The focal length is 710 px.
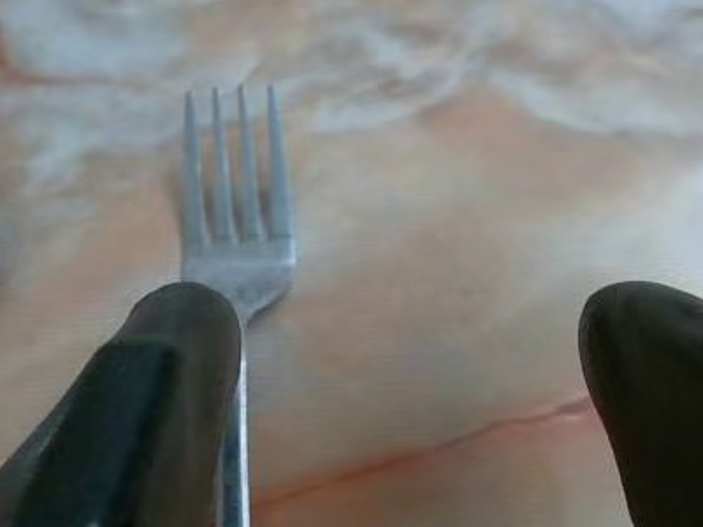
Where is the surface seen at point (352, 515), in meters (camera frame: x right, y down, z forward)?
(0.000, 0.042, 0.116)

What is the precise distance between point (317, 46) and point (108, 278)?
8.5 centimetres

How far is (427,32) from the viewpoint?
19.2 centimetres

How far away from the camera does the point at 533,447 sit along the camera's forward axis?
0.123 meters

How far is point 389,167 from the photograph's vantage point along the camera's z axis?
163 millimetres

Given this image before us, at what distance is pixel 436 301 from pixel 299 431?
0.038 metres

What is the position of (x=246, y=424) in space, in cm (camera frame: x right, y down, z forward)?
(-1.9, 2.9, 12.5)

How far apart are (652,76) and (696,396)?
0.418 ft

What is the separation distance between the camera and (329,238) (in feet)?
0.496

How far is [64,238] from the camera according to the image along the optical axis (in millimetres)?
153

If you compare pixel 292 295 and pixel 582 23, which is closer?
pixel 292 295

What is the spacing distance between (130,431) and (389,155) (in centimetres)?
11.4

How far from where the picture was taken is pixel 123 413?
0.065 m

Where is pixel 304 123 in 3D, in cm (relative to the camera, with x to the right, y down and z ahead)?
(-1.1, -3.3, 17.2)

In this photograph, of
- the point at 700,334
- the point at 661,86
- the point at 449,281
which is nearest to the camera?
the point at 700,334

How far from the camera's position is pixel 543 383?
0.427 ft

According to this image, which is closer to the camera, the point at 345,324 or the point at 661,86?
the point at 345,324

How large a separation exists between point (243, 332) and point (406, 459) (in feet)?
0.131

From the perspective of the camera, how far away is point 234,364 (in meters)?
0.104

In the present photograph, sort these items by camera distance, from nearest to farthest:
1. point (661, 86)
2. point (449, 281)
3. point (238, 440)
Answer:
point (238, 440), point (449, 281), point (661, 86)

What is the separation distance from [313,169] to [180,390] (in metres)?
0.100

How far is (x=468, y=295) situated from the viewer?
0.142 m

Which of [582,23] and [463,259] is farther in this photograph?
[582,23]
